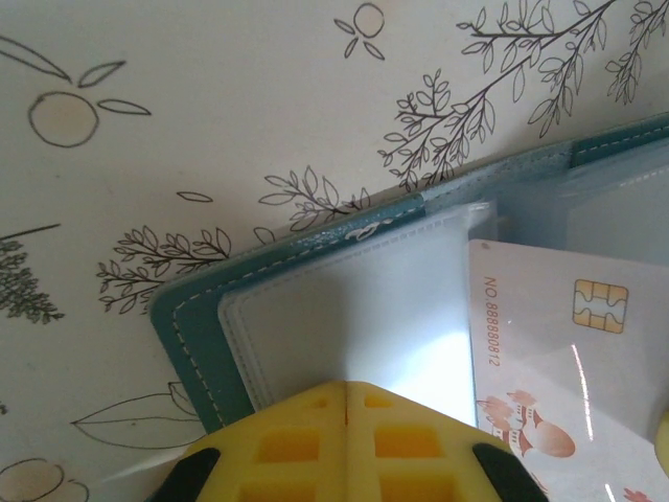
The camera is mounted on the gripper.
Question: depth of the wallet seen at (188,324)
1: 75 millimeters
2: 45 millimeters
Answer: 1

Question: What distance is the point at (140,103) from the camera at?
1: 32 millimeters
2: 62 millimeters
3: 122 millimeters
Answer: 2

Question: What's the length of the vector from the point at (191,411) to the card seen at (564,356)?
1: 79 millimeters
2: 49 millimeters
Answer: 1

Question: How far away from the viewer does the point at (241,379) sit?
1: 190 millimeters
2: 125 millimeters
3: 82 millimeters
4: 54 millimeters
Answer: 3

